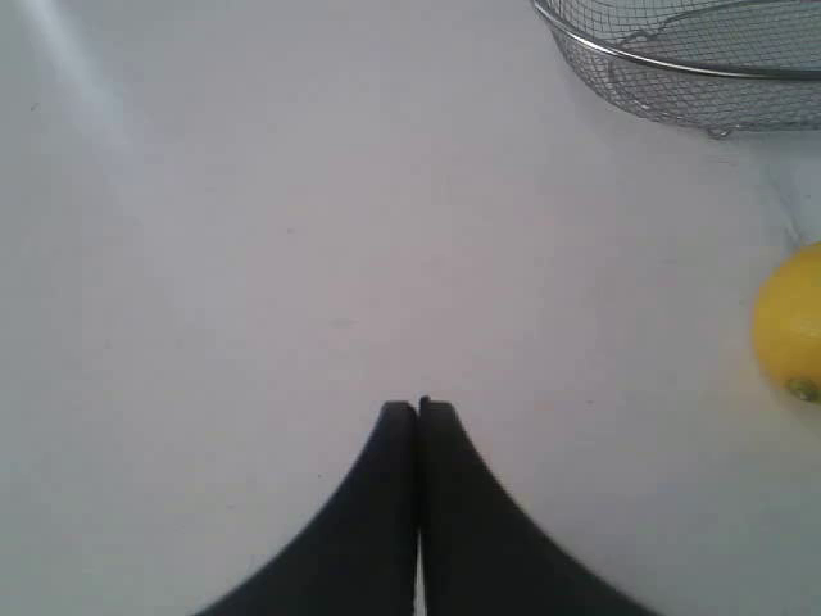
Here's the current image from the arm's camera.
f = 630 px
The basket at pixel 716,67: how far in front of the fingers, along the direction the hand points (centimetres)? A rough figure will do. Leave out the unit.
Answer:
18
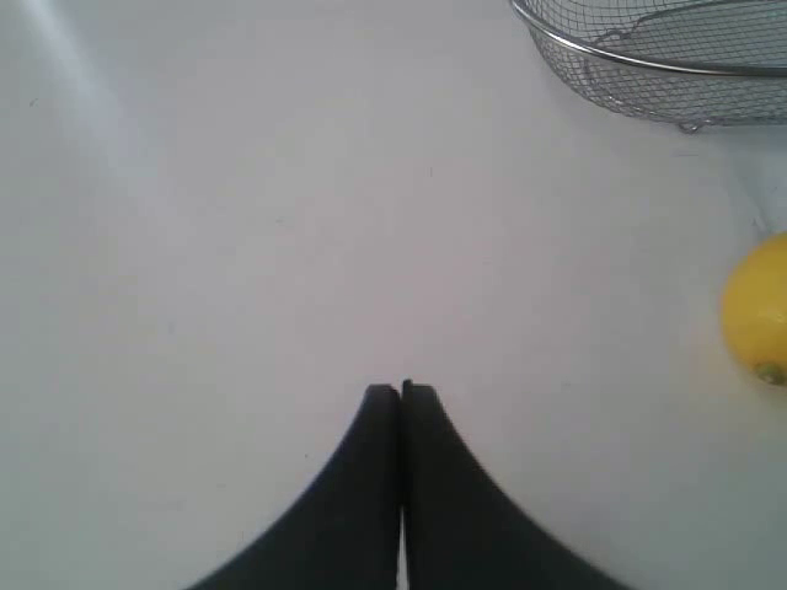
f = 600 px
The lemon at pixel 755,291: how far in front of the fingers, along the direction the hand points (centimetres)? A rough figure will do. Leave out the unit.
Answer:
9
